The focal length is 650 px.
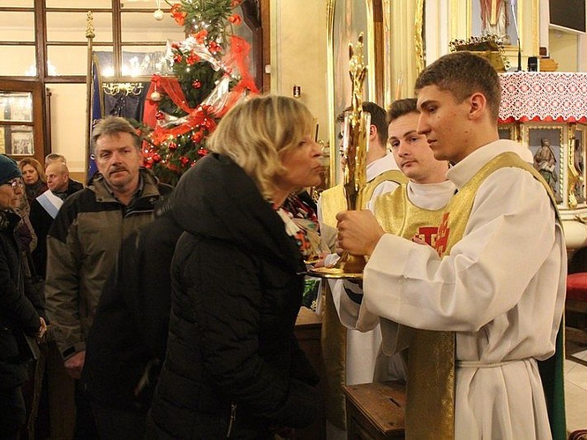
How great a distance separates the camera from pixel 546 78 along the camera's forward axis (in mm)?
4128

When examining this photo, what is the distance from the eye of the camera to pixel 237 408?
65.8 inches

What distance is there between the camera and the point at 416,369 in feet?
6.28

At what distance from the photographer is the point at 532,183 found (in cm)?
162

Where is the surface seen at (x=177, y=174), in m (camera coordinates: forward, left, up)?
(5.19, 0.92, 0.36)

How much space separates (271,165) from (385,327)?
65 centimetres

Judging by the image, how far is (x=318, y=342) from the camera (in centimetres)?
346

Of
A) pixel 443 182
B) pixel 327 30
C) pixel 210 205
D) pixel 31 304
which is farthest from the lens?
pixel 327 30

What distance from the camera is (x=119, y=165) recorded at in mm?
2785

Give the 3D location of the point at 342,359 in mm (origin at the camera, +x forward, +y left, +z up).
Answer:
(3192, -242, -681)

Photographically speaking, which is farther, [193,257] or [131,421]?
[131,421]

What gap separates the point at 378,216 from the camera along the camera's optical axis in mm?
2653

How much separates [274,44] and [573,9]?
4.77m

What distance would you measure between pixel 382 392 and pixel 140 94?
424 cm

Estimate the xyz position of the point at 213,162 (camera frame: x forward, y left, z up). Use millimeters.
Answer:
(1622, 199, 142)

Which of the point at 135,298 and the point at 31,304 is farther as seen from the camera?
the point at 31,304

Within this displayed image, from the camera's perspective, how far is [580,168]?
4765mm

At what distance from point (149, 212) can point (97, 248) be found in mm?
260

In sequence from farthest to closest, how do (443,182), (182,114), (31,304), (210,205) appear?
(182,114), (31,304), (443,182), (210,205)

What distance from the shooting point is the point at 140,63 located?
34.0ft

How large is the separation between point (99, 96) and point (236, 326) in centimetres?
477

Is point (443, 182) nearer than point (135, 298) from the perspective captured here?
No

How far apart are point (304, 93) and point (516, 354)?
7413 mm
